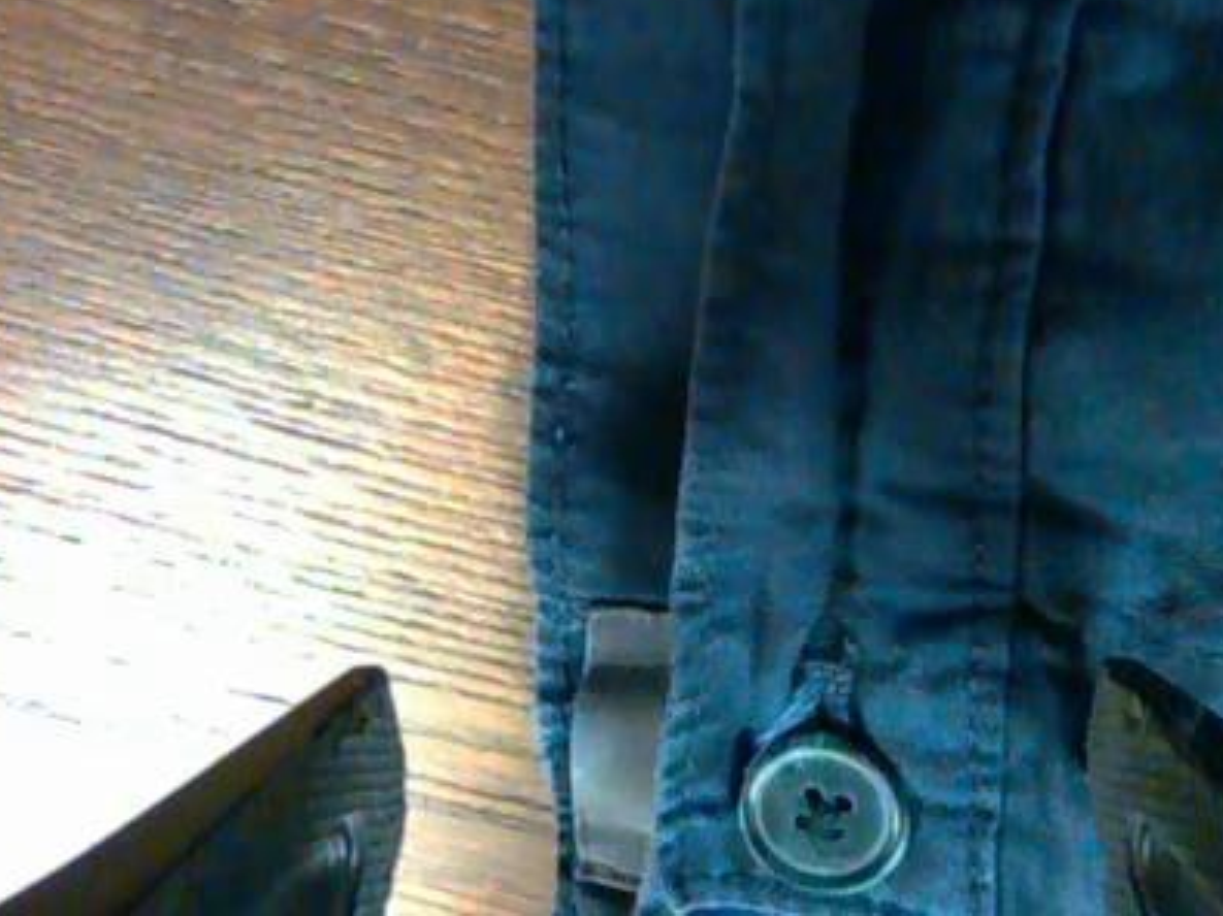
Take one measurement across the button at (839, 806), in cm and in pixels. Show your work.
Physical size ≈ 1.7 cm
Edges: (760, 860), (884, 777)
Size in pixels = √((884 − 760)² + (860 − 777)²) = 149 px
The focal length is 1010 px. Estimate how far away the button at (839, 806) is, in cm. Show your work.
Depth = focal length × physical size ÷ size in pixels = 1010 × 1.7 ÷ 149 = 11.5 cm
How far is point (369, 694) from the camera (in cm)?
8.8
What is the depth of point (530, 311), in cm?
10.7
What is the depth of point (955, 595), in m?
0.106
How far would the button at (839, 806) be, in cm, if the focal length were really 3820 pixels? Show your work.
Depth = focal length × physical size ÷ size in pixels = 3820 × 1.7 ÷ 149 = 43.6 cm
